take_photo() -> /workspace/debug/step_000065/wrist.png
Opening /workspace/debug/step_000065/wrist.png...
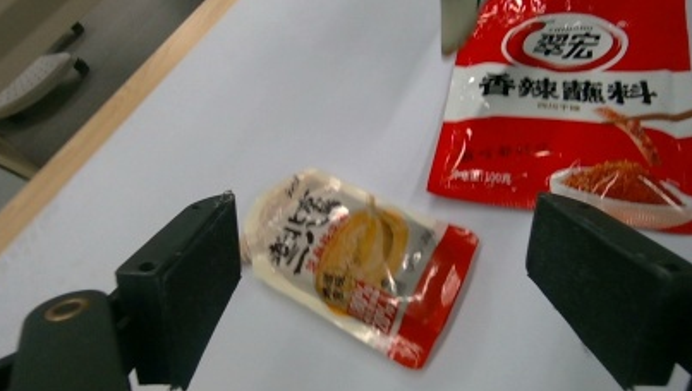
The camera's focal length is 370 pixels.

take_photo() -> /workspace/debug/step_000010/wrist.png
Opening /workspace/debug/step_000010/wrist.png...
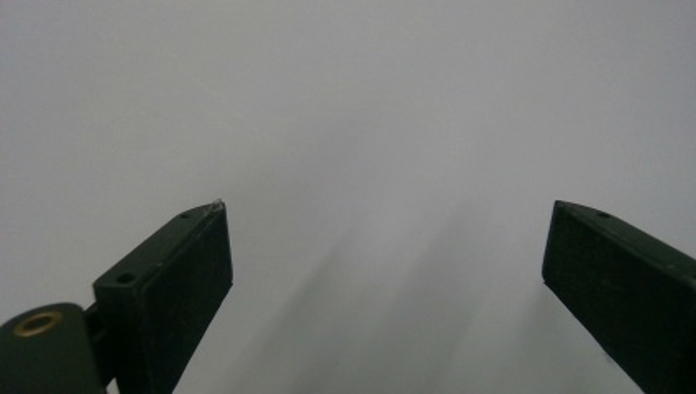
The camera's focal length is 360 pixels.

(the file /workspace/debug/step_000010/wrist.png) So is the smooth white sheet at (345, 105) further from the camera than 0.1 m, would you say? yes
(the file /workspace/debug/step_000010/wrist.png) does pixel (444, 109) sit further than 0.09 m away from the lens yes
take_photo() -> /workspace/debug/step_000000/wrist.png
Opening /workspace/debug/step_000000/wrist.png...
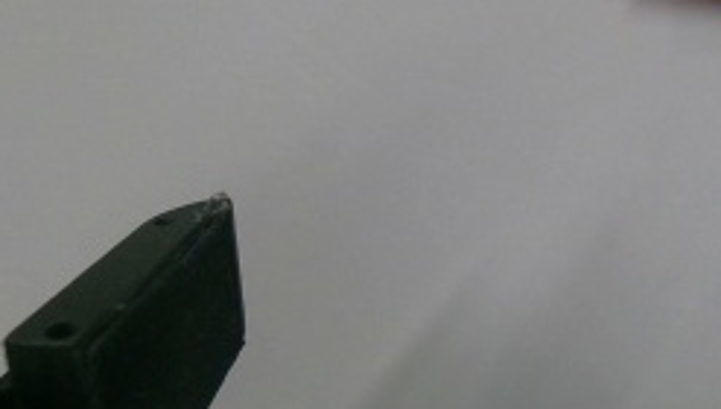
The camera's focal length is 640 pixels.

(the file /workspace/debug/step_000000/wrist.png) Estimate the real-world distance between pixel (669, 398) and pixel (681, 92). Pixel (681, 92) lies at a distance from pixel (669, 398) of about 0.08 m.
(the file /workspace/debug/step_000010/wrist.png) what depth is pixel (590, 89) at Along the camera's viewing axis, pixel (590, 89) is 0.16 m out.
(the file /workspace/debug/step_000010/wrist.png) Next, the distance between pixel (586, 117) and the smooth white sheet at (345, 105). The vector from pixel (586, 117) to the smooth white sheet at (345, 105) has a length of 0.11 m.
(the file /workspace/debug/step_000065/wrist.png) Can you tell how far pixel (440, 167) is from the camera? From the lens, pixel (440, 167) is about 0.25 m away.
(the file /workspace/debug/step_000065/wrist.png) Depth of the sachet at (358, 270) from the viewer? The range from the camera to the sachet at (358, 270) is 0.23 m.
